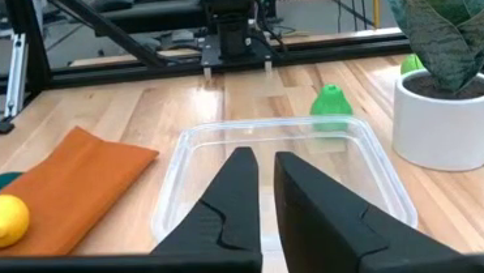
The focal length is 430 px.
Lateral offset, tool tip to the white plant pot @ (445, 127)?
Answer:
Right: 20.1 cm
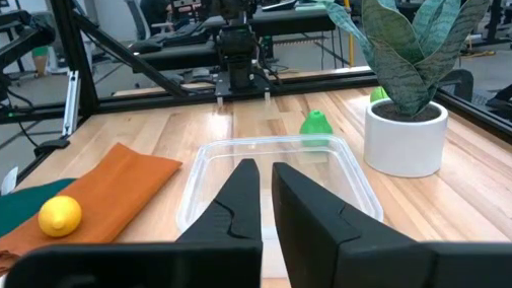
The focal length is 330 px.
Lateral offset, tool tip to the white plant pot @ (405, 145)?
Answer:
Right: 20.2 cm
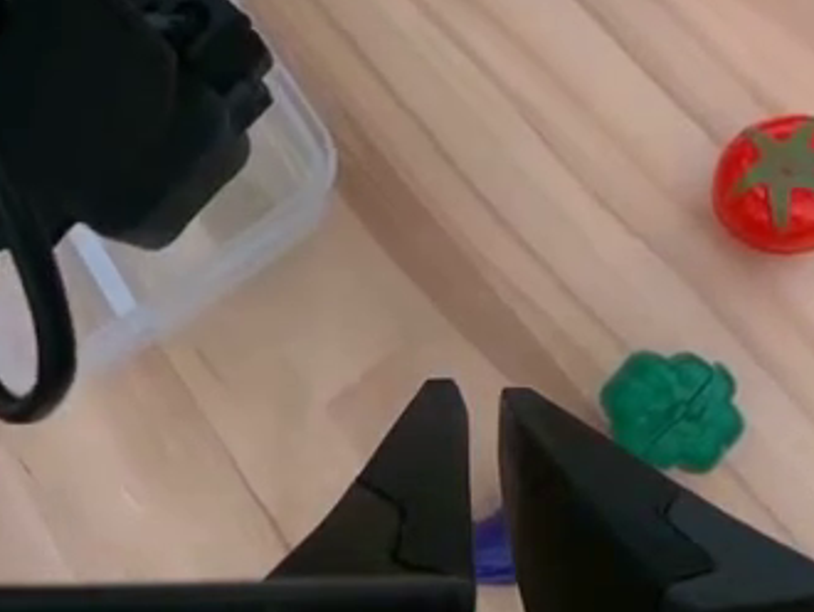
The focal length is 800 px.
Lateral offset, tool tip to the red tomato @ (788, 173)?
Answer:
Right: 13.7 cm
